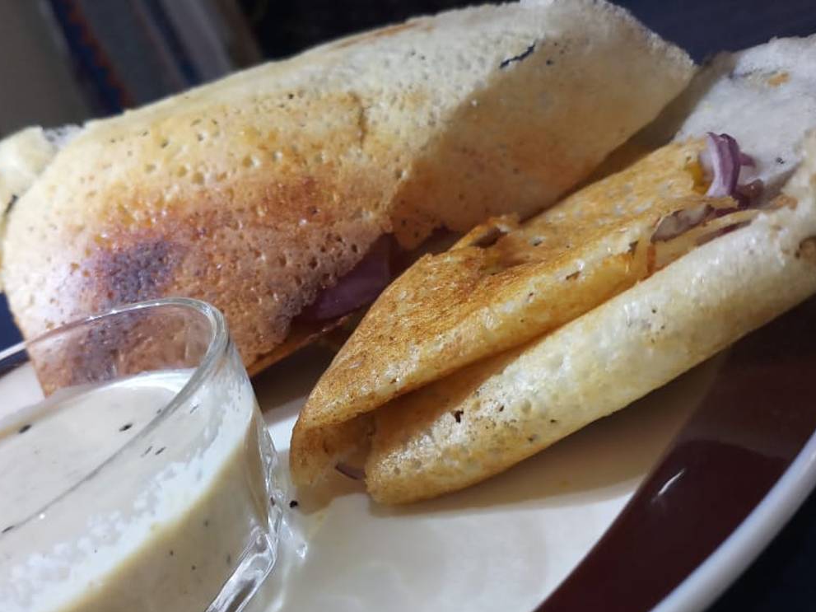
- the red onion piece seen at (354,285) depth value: 10.4 inches
